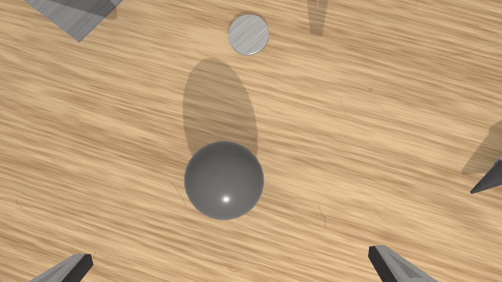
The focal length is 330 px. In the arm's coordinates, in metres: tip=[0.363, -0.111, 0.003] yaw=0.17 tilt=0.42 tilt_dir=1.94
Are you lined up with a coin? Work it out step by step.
Coin: at (248, 34)
Where the gripper would land: (253, 235)
Gap right in the picture ≈ 0.000 m
Gap up in the picture ≈ 0.114 m
Picture right, in the arm's axes = (cos(yaw), sin(yaw)) = (cos(0.17), sin(0.17)) = (0.986, 0.169)
Picture up, in the arm's axes = (-sin(yaw), cos(yaw)) = (-0.169, 0.986)
Move = gap right * picture right + gap up * picture up = 0.000 * (0.986, 0.169) + 0.114 * (-0.169, 0.986) = (-0.019, 0.112) m
Target = tip + move = (0.363, -0.111) + (-0.019, 0.112) = (0.344, 0.001) m
Length of the move = sqrt((-0.019)^2 + 0.112^2) = 0.114 m
Lined up (within 0.02 m)? 0.114 >= 0.02, so no
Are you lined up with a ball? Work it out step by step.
Ball: at (224, 180)
Where the gripper would land: (253, 235)
Gap right in the picture ≈ -0.008 m
Gap up in the picture ≈ 0.029 m
Picture right, in the arm's axes = (cos(yaw), sin(yaw)) = (cos(0.17), sin(0.17)) = (0.986, 0.169)
Picture up, in the arm's axes = (-sin(yaw), cos(yaw)) = (-0.169, 0.986)
Move = gap right * picture right + gap up * picture up = -0.008 * (0.986, 0.169) + 0.029 * (-0.169, 0.986) = (-0.013, 0.027) m
Target = tip + move = (0.363, -0.111) + (-0.013, 0.027) = (0.350, -0.084) m
Length of the move = sqrt((-0.013)^2 + 0.027^2) = 0.030 m
Lined up (within 0.02 m)? 0.030 >= 0.02, so no
